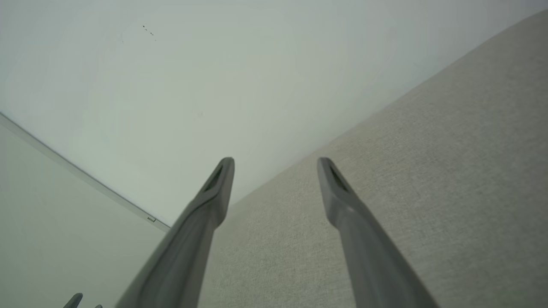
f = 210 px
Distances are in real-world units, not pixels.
From point x=341, y=279, how far is point x=141, y=170? -> 89.7 centimeters
i need the depth for point x=251, y=163 -> 75.2 centimeters
Estimate depth: point x=141, y=170. -> 86.3 centimeters
Which is farther from the spot the photo was taken from, point x=341, y=279 or point x=464, y=76? -> Point x=464, y=76
What depth would a depth sensor at the camera report for point x=201, y=62? -> 59.3 centimeters
Quick one: depth of point x=181, y=261? -> 6.2 centimeters
